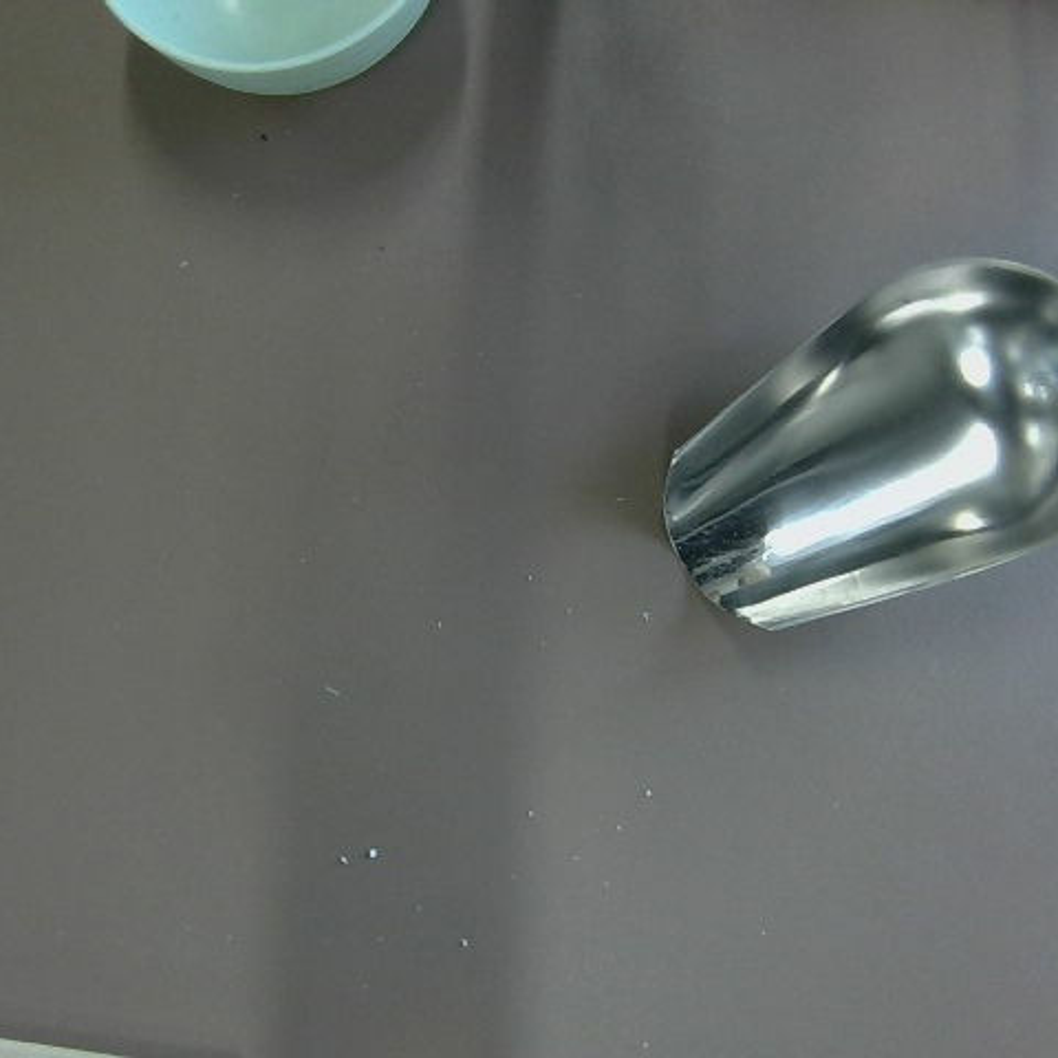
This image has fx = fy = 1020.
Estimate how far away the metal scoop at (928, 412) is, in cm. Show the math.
Actual size ~ 9.7 cm
Endpoints: (887, 288), (981, 568)
Size in pixels = sqrt((981 - 887)**2 + (568 - 288)**2) = 295 px
Depth = focal length * actual size / size in pixels = 1020 * 9.7 / 295 = 33.5 cm
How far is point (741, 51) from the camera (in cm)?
37.9
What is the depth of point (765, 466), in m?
0.34
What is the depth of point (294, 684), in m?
0.38
